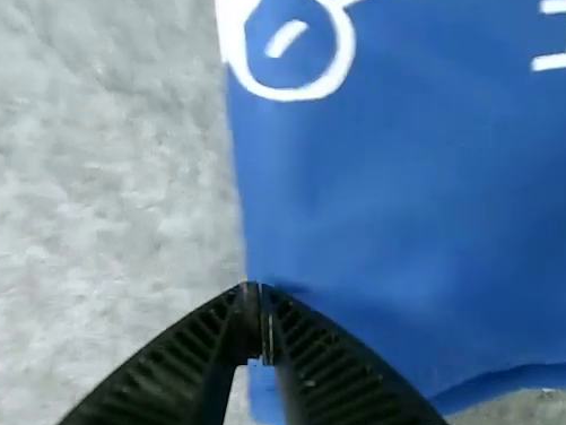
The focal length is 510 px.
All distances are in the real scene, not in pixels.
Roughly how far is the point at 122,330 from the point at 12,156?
63 mm

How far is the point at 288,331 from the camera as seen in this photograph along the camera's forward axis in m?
0.115

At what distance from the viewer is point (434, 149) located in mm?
136

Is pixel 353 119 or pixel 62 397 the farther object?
pixel 62 397

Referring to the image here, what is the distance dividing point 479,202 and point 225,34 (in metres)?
0.081

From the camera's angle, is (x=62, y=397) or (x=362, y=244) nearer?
(x=362, y=244)

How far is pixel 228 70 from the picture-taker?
5.31 inches

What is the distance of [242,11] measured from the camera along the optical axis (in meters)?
0.128

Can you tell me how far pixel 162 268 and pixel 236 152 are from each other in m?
0.046

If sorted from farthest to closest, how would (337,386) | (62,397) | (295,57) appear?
1. (62,397)
2. (295,57)
3. (337,386)

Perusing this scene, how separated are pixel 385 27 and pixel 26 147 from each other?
0.105m

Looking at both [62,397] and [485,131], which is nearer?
[485,131]

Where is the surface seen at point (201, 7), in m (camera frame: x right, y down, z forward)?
(-0.022, -0.054, 0.137)

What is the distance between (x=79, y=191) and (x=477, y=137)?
0.113 m

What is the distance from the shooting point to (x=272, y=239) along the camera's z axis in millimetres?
145

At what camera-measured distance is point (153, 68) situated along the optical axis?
0.142 m

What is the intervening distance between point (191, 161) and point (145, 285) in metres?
0.043

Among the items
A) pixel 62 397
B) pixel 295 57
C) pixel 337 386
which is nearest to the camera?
pixel 337 386

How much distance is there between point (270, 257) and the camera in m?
0.146

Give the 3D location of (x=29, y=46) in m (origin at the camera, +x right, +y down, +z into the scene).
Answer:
(-0.069, -0.045, 0.140)

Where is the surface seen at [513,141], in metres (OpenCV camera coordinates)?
(0.060, -0.018, 0.135)

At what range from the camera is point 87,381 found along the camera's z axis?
17.6 centimetres

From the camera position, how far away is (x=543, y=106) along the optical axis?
0.436 feet
